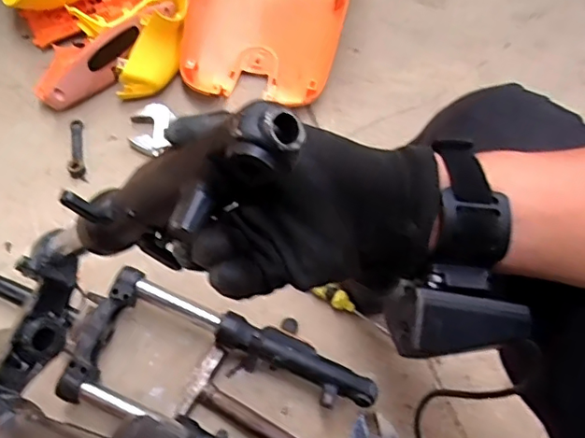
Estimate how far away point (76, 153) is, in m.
0.926
